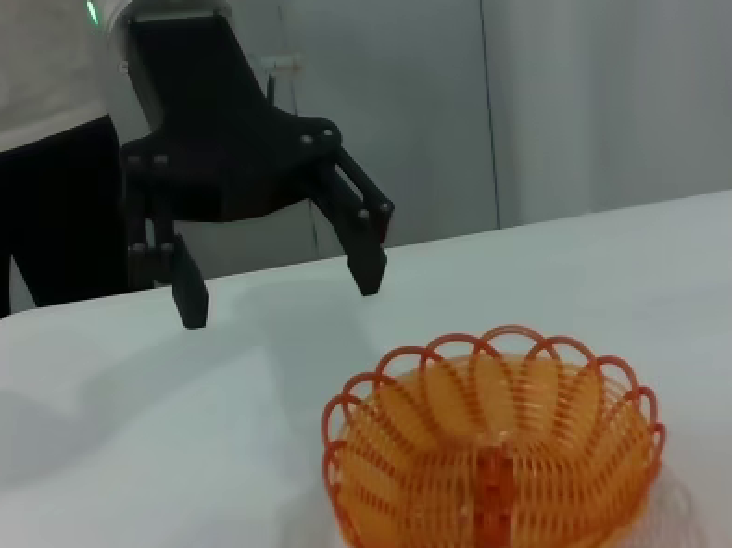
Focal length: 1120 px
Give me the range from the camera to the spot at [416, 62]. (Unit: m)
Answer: 1.958 meters
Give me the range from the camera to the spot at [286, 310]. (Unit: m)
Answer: 0.742 meters
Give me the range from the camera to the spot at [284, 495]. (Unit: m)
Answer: 0.536 meters
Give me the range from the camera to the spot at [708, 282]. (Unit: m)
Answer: 0.723 meters
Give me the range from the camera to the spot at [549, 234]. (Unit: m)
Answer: 0.829 meters
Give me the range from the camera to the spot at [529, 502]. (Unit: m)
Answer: 0.487 meters
